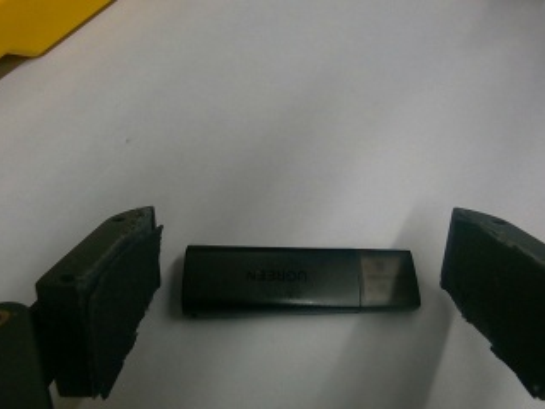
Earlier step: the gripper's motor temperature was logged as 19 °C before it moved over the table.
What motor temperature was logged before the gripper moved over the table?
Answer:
The logged motor temperature was 19 °C.
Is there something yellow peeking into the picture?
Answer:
Yes, in the top left corner.
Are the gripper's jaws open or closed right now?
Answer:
The jaws are open, with a gap on either side of the item between them.
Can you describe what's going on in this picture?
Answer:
A small black UGREEN device that looks like a USB stick lies on a plain white surface between two dark gripper jaws. Part of a yellow object shows in the top left corner.
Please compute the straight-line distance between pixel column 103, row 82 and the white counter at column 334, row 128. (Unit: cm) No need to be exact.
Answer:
9 centimetres.
